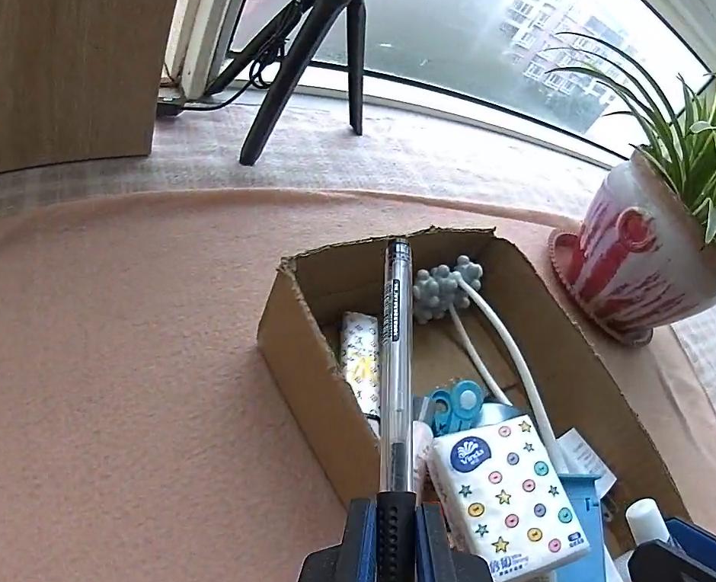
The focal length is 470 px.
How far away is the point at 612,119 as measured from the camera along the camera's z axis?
0.733 m

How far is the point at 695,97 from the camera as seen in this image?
0.310 meters

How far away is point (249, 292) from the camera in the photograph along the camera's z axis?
27.6cm

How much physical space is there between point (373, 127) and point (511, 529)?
0.423m

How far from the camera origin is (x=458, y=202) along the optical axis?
0.435 m

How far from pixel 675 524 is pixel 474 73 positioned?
588 millimetres

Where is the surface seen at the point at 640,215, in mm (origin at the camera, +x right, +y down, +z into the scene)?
(222, -71, 324)

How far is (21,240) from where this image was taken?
23.9 cm

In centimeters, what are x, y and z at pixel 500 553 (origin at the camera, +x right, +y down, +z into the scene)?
(5.8, 10.5, 16.2)

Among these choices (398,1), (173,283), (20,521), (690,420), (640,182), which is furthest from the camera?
(398,1)

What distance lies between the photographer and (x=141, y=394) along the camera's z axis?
21.1 centimetres

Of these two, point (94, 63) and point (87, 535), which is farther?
point (94, 63)

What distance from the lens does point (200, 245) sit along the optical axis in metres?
0.286

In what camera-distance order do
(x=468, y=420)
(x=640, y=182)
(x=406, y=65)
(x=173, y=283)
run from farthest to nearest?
(x=406, y=65) → (x=640, y=182) → (x=173, y=283) → (x=468, y=420)

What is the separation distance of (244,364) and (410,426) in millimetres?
144

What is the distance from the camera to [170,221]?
0.290 m

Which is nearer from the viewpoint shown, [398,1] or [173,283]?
[173,283]

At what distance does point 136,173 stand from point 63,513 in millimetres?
240

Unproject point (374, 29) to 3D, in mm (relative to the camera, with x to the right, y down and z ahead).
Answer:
(12, -304, 479)

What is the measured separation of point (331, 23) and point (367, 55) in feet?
0.639

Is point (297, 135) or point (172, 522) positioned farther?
point (297, 135)

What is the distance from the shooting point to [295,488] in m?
0.208
